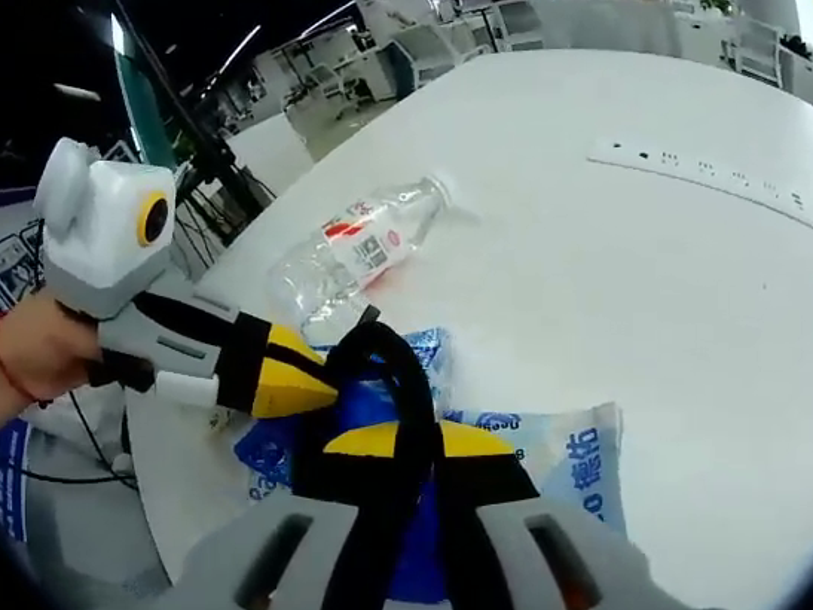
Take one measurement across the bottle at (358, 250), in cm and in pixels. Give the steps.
Actual span: about 16.1 cm
Endpoints: (290, 319), (431, 178)
Span in pixels = sqrt((431 - 290)^2 + (319 - 178)^2) = 199 px
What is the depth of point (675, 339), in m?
0.129
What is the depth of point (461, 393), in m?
0.167
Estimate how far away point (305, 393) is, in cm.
14.7
